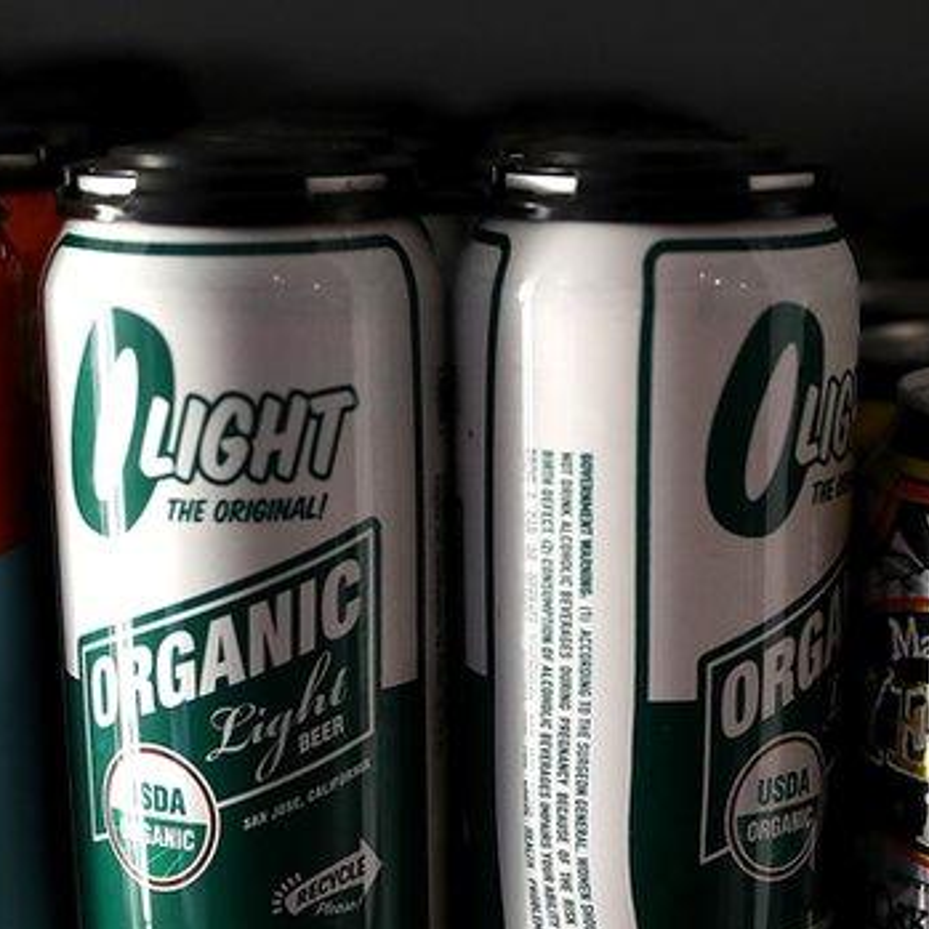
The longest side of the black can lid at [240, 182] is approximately 0.055 meters.
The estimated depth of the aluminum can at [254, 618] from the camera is 0.554 meters.
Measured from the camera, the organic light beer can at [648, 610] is 0.558 meters away.
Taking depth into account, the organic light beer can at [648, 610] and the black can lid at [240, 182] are 0.098 meters apart.
